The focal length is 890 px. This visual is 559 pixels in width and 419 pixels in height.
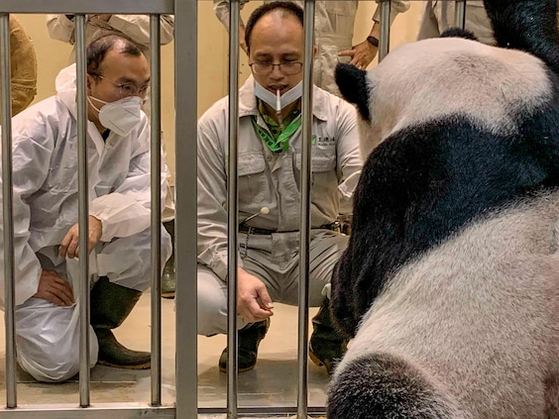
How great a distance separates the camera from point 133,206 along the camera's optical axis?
3171mm

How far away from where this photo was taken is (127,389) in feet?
9.68

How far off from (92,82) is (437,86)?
1.63 metres

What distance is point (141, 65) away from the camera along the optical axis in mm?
2985

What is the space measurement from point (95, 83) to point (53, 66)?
2351 millimetres

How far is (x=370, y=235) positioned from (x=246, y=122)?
1306 mm

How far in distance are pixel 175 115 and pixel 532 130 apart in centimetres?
98

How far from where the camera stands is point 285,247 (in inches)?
122

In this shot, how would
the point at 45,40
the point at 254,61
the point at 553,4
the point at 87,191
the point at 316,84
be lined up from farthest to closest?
the point at 45,40
the point at 316,84
the point at 254,61
the point at 87,191
the point at 553,4

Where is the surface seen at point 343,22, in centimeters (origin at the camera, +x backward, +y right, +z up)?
(-299, 21, 63)

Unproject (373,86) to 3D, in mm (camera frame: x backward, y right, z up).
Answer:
(-1902, 199, 261)

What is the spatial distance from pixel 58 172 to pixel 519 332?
6.34ft

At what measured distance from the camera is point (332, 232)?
3187 mm

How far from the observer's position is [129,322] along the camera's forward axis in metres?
3.94

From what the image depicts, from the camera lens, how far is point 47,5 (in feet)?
7.54

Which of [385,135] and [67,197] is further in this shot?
[67,197]

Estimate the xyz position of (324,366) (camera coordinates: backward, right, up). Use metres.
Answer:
(-3.16, 0.16, -0.56)

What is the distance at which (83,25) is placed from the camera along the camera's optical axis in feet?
7.65

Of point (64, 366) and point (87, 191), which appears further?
point (64, 366)

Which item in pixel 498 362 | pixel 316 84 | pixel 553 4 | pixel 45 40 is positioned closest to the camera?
pixel 498 362

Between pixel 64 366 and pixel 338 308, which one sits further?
pixel 64 366

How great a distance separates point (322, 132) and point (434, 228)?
135 centimetres

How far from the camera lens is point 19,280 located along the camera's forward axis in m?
3.04
